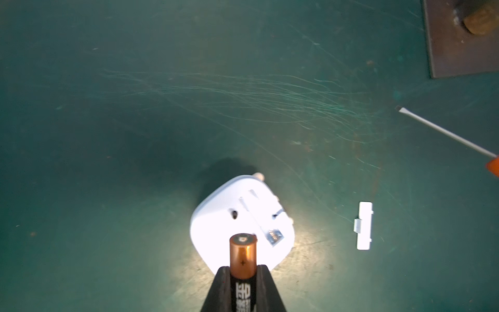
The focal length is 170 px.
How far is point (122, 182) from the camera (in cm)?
19.1
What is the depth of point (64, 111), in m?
0.184
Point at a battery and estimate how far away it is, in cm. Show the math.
Pixel: (243, 242)
Endpoints: (230, 272), (256, 272)
Size in pixels = 256 - 230 = 26 px
Physical size ≈ 1.3 cm
Distance = focal length * physical size / size in pixels = 170 * 1.3 / 26 = 8.5 cm
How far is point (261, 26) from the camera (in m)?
0.206
